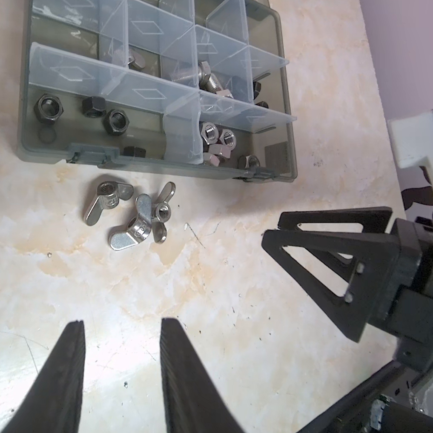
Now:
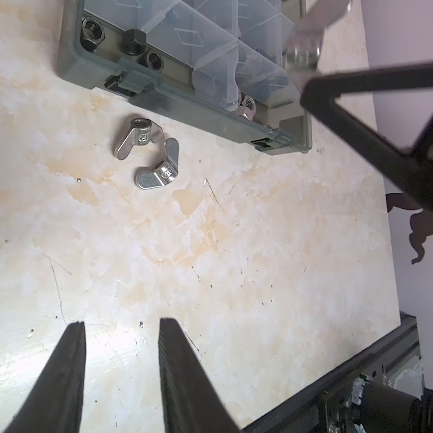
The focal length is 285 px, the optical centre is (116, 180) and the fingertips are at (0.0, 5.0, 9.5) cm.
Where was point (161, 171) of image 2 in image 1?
[133, 230]
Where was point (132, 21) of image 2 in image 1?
[91, 86]
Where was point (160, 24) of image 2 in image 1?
[117, 87]
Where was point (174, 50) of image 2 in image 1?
[139, 103]
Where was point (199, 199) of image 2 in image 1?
[181, 245]
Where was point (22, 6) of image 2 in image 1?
out of view
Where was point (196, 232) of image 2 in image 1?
[179, 280]
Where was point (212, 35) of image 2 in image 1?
[171, 90]
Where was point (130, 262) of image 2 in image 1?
[109, 324]
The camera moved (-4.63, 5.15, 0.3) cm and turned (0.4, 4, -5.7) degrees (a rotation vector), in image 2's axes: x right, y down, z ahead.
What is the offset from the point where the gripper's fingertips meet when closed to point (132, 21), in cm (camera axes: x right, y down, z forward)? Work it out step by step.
Match in image 1: (91, 86)
Lens distortion: small
Corrected for the turn = (91, 86) rotated by (-0.4, -4, 5.7) degrees = (80, 84)
Parallax in y = 84 − 21 = 63 px
Pixels from centre = 84 − 180 = -96 px
Depth = (focal length × move down − pixels from centre × move ahead) ÷ parallax = (285 × 5.15 − (-96) × 0.3) ÷ 63 = (1467.75 − (-28.8)) ÷ 63 = 1496.55 ÷ 63 = 23.8 cm
Right of the camera ≈ 1.3 cm
Down from the camera ≈ -12.3 cm
From the fingertips = (right, down, depth) − fingertips = (1.3, -12.3, 23.8) − (0.0, 5.0, 9.5) = (1.3, -17.3, 14.3) cm
Between the fingers? no
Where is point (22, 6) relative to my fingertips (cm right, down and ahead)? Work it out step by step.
Match in image 1: out of view, so can't triangulate
Depth by eye ≈ 21.3 cm
Right of the camera ≈ -7.0 cm
Down from the camera ≈ -12.2 cm
From the fingertips = (right, down, depth) − fingertips = (-7.0, -12.2, 21.3) − (0.0, 5.0, 9.5) = (-7.0, -17.2, 11.8) cm
Between the fingers? no
